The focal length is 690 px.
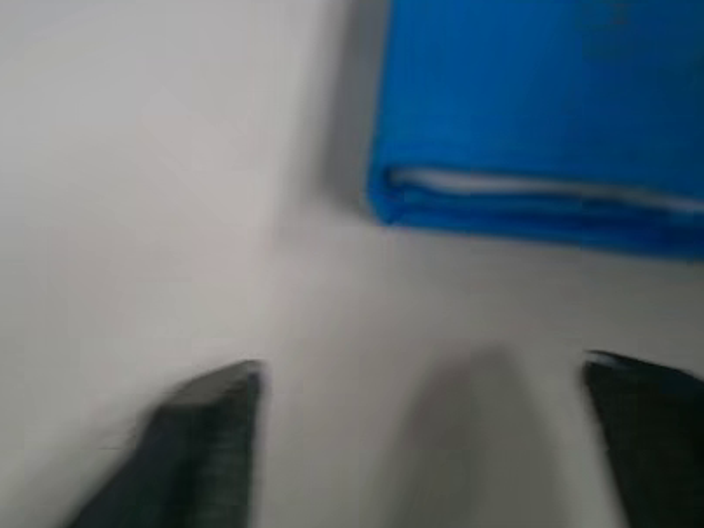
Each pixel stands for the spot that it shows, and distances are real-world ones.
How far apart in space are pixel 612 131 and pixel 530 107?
14 mm

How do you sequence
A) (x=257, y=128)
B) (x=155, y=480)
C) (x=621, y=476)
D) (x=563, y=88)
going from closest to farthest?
(x=155, y=480) → (x=621, y=476) → (x=563, y=88) → (x=257, y=128)

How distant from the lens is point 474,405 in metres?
0.116

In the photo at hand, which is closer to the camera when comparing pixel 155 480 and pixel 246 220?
pixel 155 480

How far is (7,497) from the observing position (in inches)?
3.95

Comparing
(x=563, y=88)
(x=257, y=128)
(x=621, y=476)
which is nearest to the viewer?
(x=621, y=476)

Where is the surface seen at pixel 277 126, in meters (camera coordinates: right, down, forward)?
(-0.016, -0.030, 0.152)

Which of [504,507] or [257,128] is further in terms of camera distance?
[257,128]

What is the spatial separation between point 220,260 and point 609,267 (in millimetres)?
76

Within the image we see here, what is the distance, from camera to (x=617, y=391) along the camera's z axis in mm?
89

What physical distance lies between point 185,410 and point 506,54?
86 millimetres

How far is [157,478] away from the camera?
0.066 meters

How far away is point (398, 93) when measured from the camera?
0.127 meters

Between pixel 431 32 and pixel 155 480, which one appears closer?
pixel 155 480

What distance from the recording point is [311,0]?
178mm

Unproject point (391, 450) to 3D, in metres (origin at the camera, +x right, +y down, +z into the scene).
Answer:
(0.006, 0.030, 0.110)

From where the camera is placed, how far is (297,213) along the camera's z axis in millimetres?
138

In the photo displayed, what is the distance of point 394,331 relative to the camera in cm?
12.4

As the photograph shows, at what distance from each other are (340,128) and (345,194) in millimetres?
19

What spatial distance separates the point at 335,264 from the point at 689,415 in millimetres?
73

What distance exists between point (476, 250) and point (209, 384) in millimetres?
67

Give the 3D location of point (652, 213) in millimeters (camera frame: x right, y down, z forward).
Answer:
(58, -10, 133)

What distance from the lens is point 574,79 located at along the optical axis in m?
0.122
